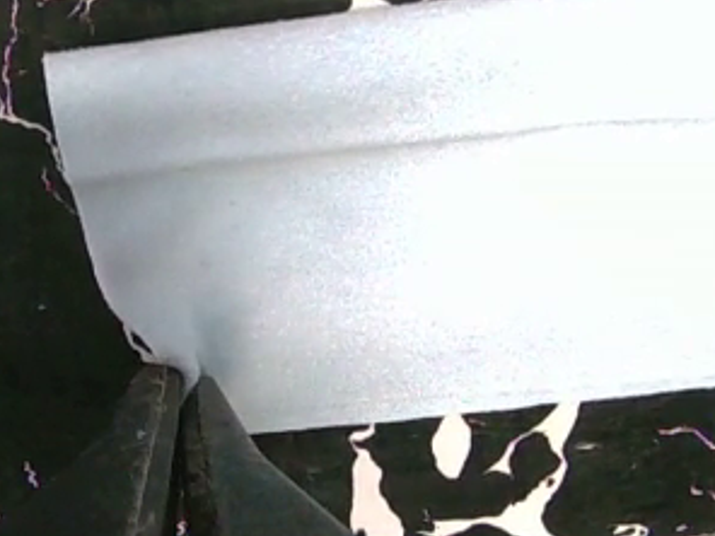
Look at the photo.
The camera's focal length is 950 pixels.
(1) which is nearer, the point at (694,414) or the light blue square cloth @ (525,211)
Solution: the light blue square cloth @ (525,211)
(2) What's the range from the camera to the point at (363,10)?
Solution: about 12.1 cm
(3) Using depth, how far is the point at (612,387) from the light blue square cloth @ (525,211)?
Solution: about 3.8 cm
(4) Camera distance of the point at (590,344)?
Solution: about 15.4 cm
